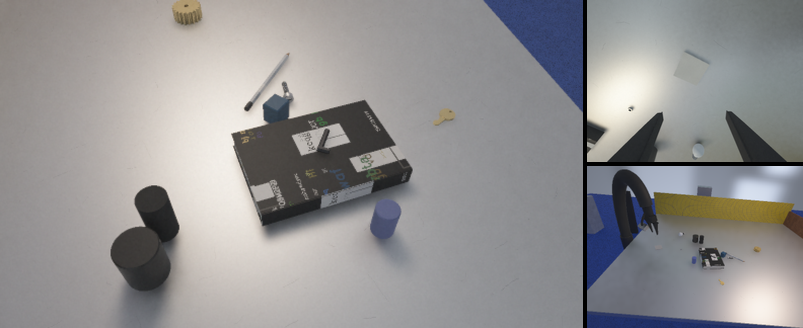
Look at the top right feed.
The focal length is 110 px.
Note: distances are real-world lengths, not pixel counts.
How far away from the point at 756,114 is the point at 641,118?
0.900ft

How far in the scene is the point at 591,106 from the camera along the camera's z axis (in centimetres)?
23.6

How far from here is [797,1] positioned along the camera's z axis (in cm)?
14.3

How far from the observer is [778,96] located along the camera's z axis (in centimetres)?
22.4

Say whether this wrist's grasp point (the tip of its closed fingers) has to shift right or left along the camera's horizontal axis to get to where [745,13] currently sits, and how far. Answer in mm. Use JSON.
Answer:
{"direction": "right", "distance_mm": 72}

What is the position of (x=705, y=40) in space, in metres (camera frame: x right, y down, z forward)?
(0.017, -0.065, 0.168)

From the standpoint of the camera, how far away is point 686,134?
28.8 cm

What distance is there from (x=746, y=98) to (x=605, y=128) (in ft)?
1.168

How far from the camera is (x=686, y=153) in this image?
33.5 centimetres

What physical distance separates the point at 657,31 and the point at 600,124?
282mm

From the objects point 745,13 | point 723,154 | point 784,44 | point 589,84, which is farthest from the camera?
point 723,154

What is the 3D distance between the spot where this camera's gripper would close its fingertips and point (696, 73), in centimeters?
11.4

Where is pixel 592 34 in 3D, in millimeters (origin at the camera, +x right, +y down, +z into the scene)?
(-160, -72, 164)

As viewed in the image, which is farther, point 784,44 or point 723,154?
point 723,154

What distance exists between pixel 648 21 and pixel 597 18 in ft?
0.240

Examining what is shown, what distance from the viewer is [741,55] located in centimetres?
18.0

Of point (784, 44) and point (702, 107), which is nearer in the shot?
point (784, 44)

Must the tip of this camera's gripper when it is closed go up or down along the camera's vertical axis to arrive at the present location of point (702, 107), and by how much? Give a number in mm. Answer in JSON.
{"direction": "down", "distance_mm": 33}

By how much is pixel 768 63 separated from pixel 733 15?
0.104 m

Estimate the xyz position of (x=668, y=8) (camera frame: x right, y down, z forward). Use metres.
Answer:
(-0.037, -0.101, 0.148)

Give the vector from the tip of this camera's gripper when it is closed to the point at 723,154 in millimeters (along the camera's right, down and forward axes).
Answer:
(93, 207, 252)

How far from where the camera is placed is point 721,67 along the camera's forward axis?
0.626 ft

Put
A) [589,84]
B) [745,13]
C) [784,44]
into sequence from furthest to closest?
[589,84] → [784,44] → [745,13]

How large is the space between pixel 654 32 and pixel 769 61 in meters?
0.199

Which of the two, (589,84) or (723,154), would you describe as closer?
(589,84)

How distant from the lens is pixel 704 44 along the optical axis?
0.171m

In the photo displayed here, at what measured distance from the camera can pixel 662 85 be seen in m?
0.209
